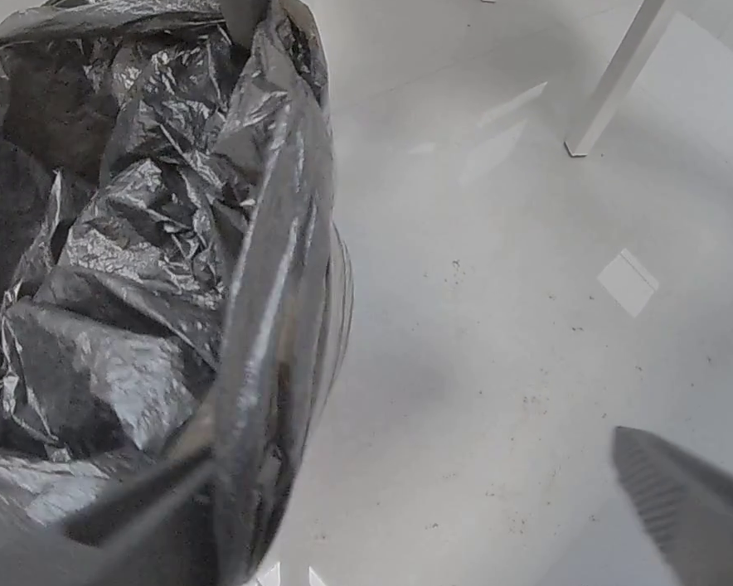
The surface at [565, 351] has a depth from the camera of 39 cm.
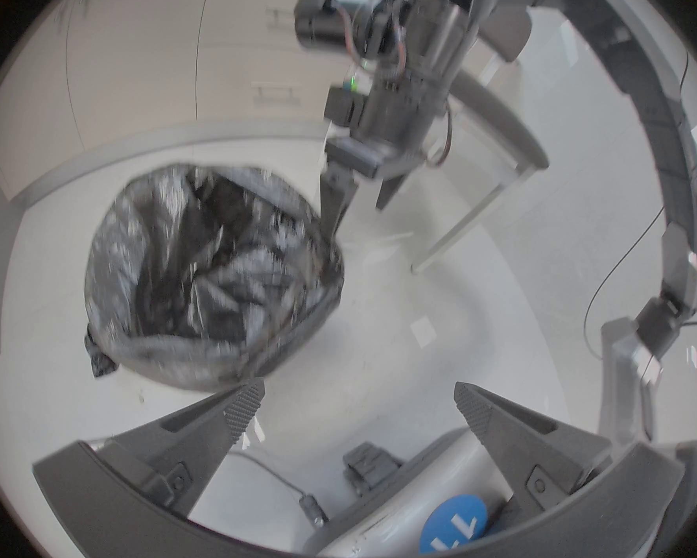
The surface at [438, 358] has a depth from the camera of 51 cm.
